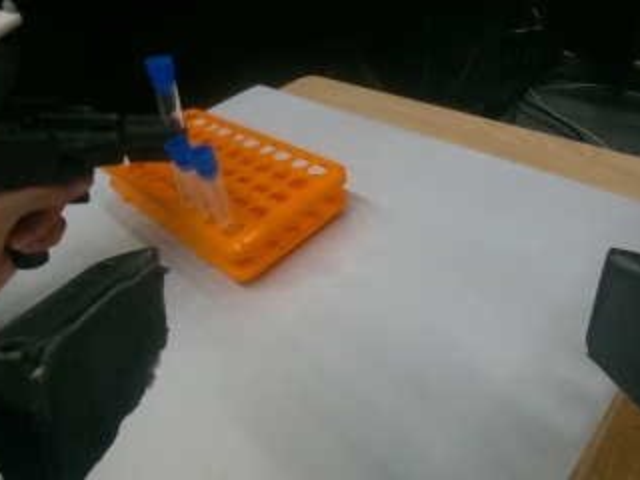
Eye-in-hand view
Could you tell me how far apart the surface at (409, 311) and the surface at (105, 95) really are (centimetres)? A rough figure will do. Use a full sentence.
The 3D distance between the surface at (409, 311) and the surface at (105, 95) comes to 99 cm.

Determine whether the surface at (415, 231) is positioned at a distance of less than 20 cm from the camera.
no

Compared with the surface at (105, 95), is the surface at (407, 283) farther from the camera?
no

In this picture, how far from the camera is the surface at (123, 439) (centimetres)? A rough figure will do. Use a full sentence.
Looking through the camera, the surface at (123, 439) is about 26 cm away.

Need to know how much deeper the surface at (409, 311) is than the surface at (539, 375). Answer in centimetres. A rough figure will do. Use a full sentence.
How much farther the surface at (409, 311) is than the surface at (539, 375) from the camera: 5 cm.

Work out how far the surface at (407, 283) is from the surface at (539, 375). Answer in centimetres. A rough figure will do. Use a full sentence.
Going straight from the surface at (407, 283) to the surface at (539, 375) covers 10 cm.

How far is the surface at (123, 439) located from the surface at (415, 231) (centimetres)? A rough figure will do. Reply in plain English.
Straight-line distance, the surface at (123, 439) to the surface at (415, 231): 25 cm.

